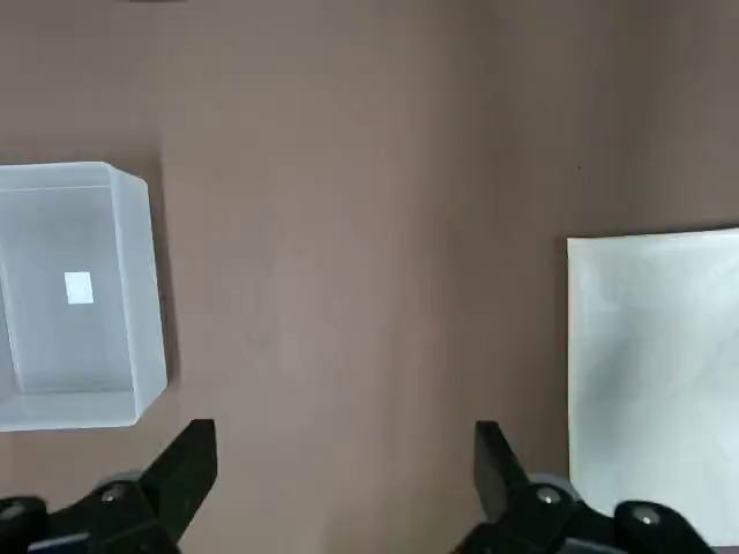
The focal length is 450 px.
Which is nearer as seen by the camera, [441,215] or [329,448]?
[441,215]

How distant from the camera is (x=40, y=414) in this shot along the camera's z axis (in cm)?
58.1

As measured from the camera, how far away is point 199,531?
2.229 feet

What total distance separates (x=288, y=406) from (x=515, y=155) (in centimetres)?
48.0

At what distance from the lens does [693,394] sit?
64.8cm

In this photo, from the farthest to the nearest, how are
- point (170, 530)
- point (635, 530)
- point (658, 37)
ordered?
point (658, 37), point (170, 530), point (635, 530)

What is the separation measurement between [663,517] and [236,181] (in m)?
0.610

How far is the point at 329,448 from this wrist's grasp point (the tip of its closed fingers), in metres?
0.545

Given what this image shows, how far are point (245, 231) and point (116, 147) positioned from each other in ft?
0.687

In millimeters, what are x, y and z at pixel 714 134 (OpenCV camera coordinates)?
(467, -203, 605)

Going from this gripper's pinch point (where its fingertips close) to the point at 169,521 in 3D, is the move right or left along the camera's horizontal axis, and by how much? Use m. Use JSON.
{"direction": "left", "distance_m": 0.044}

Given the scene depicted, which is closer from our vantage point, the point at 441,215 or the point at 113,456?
the point at 441,215

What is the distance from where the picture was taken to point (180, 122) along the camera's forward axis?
1.984 ft

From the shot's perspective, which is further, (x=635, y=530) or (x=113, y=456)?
(x=113, y=456)

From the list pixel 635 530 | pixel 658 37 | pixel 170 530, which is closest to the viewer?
pixel 635 530

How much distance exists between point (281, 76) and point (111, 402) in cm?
50.0

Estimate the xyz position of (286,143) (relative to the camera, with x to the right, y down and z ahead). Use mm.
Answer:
(-115, -190, 608)

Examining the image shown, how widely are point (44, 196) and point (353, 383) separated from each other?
0.505 meters

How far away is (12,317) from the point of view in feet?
2.092

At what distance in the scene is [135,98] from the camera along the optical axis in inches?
23.66

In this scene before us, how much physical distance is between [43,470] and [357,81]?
2.398ft

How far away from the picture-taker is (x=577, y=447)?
2.160 feet

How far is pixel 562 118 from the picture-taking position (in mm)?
604

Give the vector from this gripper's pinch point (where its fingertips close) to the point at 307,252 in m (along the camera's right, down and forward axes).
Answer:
(-0.081, -0.094, 0.470)

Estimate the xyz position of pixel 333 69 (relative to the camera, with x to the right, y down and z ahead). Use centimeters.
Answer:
(-5.1, -28.6, 59.6)

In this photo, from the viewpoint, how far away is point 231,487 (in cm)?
67.0

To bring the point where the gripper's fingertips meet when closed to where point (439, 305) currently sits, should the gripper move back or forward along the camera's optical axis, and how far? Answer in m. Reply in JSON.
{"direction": "forward", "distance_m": 0.480}
